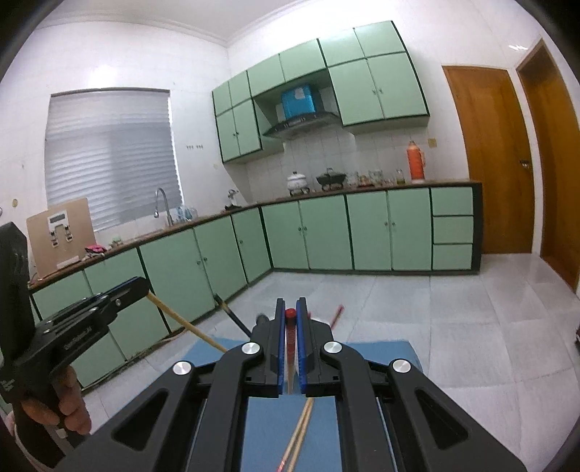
[request] Now determine: the point at [110, 273] or the point at [369, 155], which is farther from the camera?
[reply] the point at [369, 155]
[request] Now determine: the point at [261, 362] or the point at [376, 129], which is farther from the camera?
[reply] the point at [376, 129]
[request] Now determine: the point at [276, 221] or the point at [448, 295], which is farther from the camera?
[reply] the point at [276, 221]
